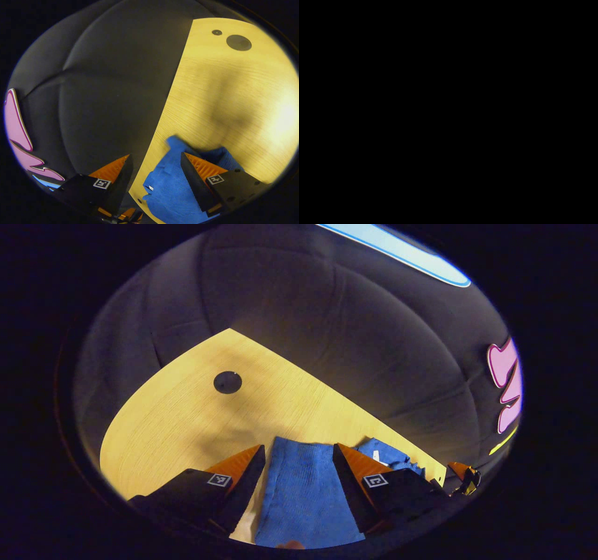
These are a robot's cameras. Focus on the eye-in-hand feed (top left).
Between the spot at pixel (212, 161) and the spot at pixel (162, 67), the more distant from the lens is the spot at pixel (162, 67).
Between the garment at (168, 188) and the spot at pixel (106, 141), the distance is 22 centimeters.
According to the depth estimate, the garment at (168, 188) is 19 centimeters from the camera.
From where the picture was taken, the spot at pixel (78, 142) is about 18 centimeters away.
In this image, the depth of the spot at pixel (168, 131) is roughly 24 centimeters.
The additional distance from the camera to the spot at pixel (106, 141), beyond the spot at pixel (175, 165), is 3 centimeters.
